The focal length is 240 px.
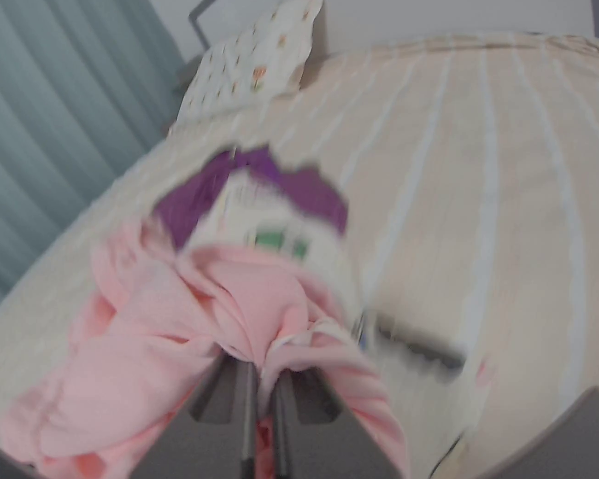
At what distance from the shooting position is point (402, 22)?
1.567 feet

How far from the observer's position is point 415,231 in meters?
0.198

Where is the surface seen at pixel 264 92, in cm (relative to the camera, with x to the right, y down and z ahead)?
(-7.9, -37.5, 53.8)

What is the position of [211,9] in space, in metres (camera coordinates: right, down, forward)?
(-0.333, -0.961, 0.677)

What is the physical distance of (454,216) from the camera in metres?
0.192

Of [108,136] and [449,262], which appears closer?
[449,262]

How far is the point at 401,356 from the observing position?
146 mm

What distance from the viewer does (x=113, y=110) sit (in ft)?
2.914

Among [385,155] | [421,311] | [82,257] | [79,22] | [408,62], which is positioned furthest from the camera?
[79,22]

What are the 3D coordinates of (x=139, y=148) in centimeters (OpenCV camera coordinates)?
(-88.0, -49.7, 106.9)

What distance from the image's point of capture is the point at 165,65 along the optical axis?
3.388 ft

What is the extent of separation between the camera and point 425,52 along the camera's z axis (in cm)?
48.2

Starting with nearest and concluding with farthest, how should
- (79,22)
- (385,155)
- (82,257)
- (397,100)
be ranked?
(385,155) → (397,100) → (82,257) → (79,22)

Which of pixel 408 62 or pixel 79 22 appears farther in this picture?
pixel 79 22

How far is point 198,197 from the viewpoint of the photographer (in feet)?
0.775

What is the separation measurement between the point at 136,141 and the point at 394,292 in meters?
1.413

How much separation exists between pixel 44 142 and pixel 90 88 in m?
0.363

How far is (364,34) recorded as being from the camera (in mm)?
555

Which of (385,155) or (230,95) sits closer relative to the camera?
(385,155)

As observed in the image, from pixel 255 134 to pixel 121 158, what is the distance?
102.9cm

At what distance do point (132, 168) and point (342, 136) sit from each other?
84.5cm

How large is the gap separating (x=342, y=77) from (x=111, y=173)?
1.197m

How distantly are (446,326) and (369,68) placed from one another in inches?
24.32
